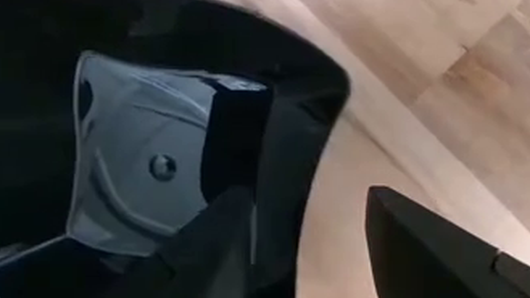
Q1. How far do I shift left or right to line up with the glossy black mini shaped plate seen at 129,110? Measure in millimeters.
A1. About 43 mm to the left.

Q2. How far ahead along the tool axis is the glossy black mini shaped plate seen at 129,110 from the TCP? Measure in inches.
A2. 1.0 in.

